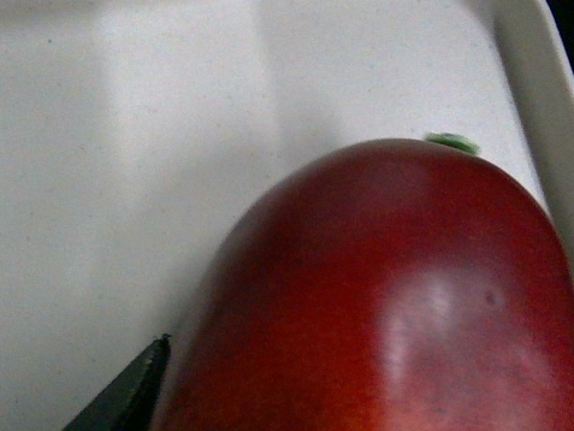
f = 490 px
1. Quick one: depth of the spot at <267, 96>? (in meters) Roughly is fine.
~0.12 meters
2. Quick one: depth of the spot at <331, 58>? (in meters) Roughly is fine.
~0.12 meters
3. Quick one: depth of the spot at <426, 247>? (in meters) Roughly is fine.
~0.07 meters
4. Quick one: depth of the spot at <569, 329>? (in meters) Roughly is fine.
~0.07 meters
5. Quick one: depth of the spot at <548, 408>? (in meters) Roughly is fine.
~0.06 meters
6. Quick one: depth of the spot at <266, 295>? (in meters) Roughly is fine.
~0.06 meters
